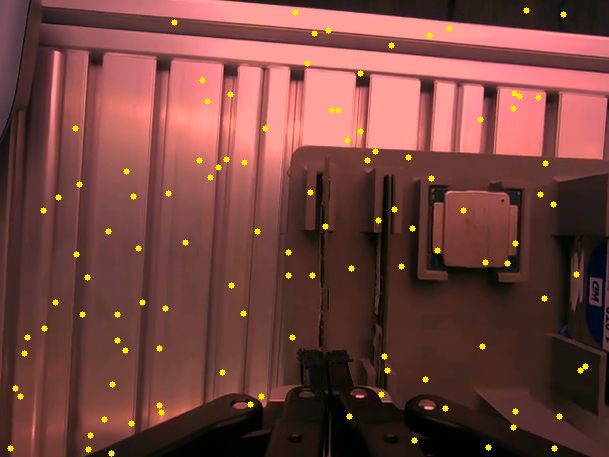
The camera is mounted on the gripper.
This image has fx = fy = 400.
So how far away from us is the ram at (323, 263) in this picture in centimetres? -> 22.7 centimeters
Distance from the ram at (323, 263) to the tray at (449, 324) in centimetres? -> 8.4 centimeters
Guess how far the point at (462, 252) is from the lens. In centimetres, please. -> 22.0 centimeters
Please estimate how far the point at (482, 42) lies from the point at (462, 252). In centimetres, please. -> 13.2 centimeters
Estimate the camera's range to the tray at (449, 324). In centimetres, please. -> 23.2 centimeters
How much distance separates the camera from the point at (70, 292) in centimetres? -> 23.4 centimeters
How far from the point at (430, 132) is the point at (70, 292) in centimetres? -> 23.7 centimeters
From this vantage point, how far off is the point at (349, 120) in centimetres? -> 24.1 centimeters
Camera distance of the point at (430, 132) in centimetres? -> 24.4 centimeters
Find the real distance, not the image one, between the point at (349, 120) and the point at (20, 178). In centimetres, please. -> 19.8 centimeters
